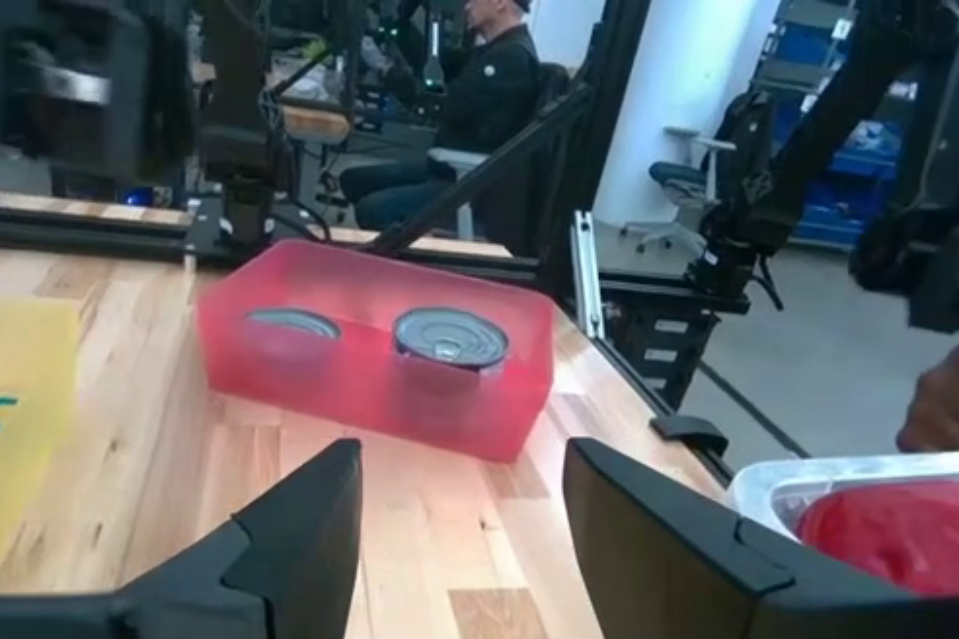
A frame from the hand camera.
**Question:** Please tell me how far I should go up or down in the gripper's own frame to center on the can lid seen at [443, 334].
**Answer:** 3.4 in down

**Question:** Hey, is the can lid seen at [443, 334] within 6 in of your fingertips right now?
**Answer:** no

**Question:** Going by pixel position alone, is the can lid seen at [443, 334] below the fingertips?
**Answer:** no

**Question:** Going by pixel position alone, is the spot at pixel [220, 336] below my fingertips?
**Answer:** no

